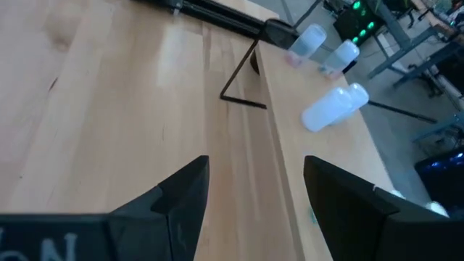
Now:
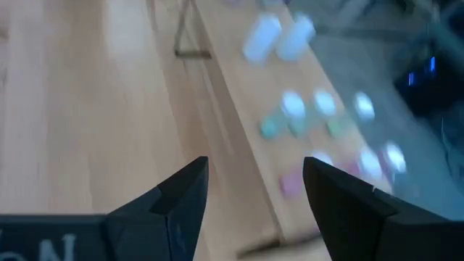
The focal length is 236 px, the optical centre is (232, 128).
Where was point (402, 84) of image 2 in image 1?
[423, 170]
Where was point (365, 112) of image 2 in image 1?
hidden
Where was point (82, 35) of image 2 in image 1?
[137, 57]
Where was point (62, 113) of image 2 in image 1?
[96, 132]
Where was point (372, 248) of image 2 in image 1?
on the gripper
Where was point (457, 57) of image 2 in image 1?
out of view
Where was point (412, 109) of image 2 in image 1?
[431, 196]
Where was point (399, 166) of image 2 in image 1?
out of view
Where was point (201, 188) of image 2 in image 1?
on the gripper
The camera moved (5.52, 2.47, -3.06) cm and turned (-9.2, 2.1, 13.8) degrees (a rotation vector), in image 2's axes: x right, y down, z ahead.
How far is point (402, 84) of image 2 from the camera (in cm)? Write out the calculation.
Match in image 1: (423, 170)
Lens distortion: small
Without the rotation = (423, 170) rotated by (9.2, -2.1, -13.8) degrees = (409, 87)
Disparity in x = 409 − 402 = 7 px, too small to triangulate
Depth ≈ 245.2 cm
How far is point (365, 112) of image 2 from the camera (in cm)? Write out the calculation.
Match in image 1: hidden, so can't triangulate
Depth ≈ 28.9 cm
